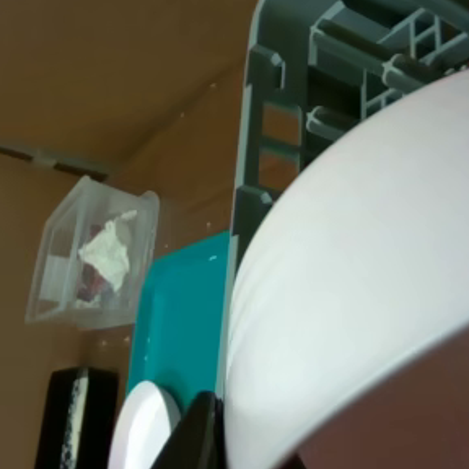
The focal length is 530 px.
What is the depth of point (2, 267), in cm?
116.5
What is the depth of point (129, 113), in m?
0.81
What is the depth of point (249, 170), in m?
0.30
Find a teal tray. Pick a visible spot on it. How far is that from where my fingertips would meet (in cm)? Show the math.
Where the fingertips would meet: at (227, 421), depth ≈ 9.5 cm
Teal tray: at (184, 289), depth ≈ 58.8 cm
Ahead = object depth - fingertip depth = 58.8 - 9.5 = 49.3 cm
Right of the fingertips ≈ -4.8 cm
Down from the fingertips ≈ 3.3 cm
Total distance = √(ahead² + right² + down²) = √(49.3² + (-4.8)² + 3.3²) = 49.6 cm
